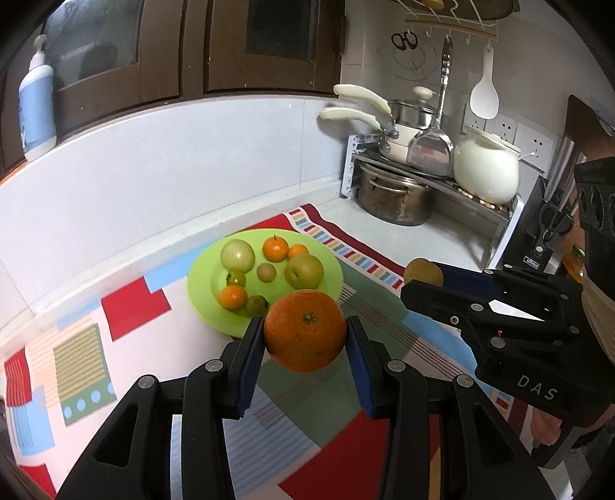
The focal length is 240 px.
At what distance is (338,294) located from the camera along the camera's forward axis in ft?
1.000

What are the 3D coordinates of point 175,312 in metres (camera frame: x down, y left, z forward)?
(0.070, 0.177, 0.285)

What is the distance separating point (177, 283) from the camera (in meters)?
0.323

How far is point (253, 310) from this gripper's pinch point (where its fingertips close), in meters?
0.157

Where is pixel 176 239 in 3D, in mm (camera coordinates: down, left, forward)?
(-34, 208, 341)

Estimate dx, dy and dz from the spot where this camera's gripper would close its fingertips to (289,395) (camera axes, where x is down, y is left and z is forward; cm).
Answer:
(10.3, 1.5, 8.5)

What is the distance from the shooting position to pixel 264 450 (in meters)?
0.165

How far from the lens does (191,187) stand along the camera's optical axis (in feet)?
1.080

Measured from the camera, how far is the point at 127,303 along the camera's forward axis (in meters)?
0.274

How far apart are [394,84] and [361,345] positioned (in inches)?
24.87

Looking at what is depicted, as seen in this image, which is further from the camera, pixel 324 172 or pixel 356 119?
pixel 324 172

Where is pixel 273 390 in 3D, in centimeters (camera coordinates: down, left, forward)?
(13.4, 3.3, 21.8)

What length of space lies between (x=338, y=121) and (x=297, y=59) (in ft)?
0.592

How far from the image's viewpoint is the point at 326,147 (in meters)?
0.492

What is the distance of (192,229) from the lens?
36.1 centimetres

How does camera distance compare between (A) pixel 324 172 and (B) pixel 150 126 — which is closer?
(B) pixel 150 126

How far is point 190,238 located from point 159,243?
0.053 m

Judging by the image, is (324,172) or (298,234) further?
(324,172)

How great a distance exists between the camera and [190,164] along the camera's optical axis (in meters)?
0.307

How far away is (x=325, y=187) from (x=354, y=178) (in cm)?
8.2

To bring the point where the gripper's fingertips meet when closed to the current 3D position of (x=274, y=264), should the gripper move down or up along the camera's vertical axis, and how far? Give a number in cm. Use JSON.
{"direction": "up", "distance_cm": 2.9}

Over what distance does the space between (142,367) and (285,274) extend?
0.741ft

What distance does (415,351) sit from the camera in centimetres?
25.8

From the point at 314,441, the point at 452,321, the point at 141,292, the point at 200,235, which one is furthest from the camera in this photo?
the point at 200,235

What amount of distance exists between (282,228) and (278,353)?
1.158ft

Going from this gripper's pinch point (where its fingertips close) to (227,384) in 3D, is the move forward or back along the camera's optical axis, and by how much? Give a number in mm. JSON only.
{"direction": "back", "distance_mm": 59}

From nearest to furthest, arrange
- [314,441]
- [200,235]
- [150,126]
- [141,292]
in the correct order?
[314,441] < [150,126] < [141,292] < [200,235]
